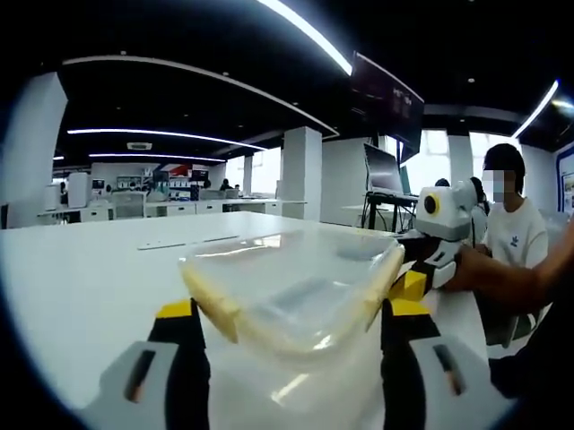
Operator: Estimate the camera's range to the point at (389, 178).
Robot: 864 mm
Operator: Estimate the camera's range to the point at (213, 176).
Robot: 5904 mm
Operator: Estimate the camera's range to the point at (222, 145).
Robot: 5419 mm
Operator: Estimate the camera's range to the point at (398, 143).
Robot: 1386 mm
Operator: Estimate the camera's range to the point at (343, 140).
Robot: 4574 mm
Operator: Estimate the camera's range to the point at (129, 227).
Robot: 514 mm
